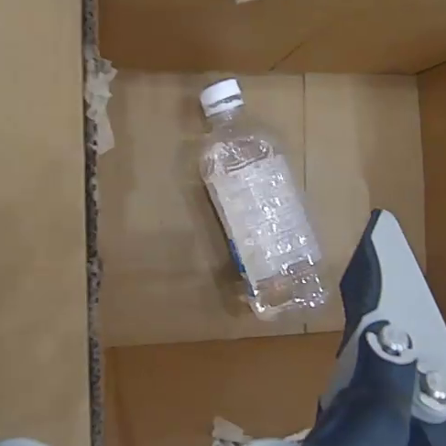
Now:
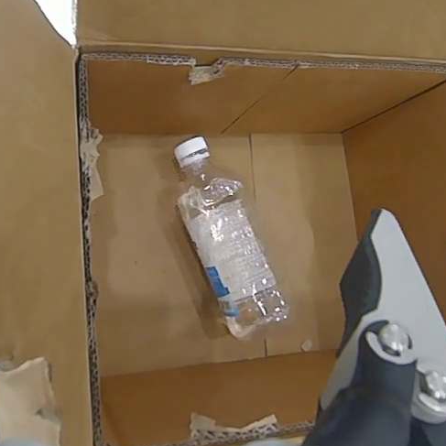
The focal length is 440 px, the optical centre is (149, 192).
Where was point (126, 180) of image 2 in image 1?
[150, 125]
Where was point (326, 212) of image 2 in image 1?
[389, 171]
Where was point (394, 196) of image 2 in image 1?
out of view
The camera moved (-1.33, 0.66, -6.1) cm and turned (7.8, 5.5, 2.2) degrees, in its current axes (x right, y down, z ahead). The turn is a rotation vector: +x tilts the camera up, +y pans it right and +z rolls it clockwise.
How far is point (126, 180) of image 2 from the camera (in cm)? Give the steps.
Same point in image 1: (150, 125)
Lens distortion: small
With the camera's turn undone = (150, 125) rotated by (-7.8, -5.5, -2.2) degrees = (106, 186)
Disparity in x = 106 - 126 = -20 px
Pixels from centre = 106 - 149 = -43 px
Depth = (focal length * move right - pixels from centre * move ahead) / disparity = (440 * (-1.33) - (-43) * (-6.1)) / (-20) = (-585.2 - 262.3) / (-20) = -847.5 / (-20) = 42.4 cm
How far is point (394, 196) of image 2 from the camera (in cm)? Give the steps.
Same point in image 1: out of view, so can't triangulate
Depth ≈ 40.7 cm
